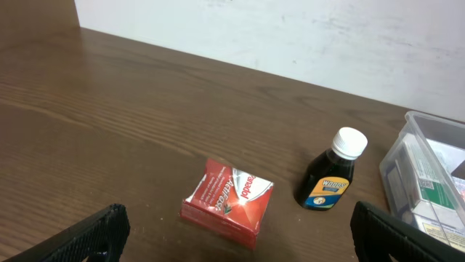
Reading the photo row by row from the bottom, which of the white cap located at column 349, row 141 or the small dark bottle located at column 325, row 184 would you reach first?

the small dark bottle

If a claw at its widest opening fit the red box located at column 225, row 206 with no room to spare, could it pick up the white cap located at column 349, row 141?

yes

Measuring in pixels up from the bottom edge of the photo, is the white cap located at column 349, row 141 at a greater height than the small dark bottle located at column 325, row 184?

yes

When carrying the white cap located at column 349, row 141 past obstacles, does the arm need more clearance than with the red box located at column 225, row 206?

no

